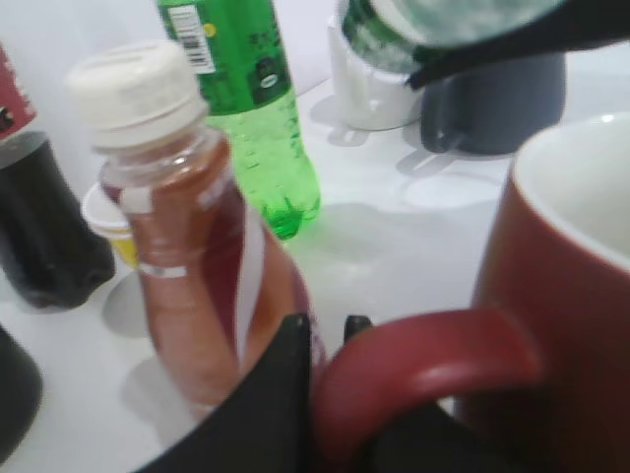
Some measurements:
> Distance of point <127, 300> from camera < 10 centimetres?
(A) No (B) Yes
A
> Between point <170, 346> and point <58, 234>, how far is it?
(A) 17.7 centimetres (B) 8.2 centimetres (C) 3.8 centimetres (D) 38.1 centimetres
A
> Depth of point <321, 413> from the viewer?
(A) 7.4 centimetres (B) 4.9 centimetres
A
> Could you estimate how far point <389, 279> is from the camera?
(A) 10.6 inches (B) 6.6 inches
A
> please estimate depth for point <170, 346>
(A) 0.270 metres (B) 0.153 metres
B
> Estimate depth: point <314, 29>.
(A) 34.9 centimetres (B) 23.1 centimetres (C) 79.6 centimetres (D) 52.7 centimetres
D
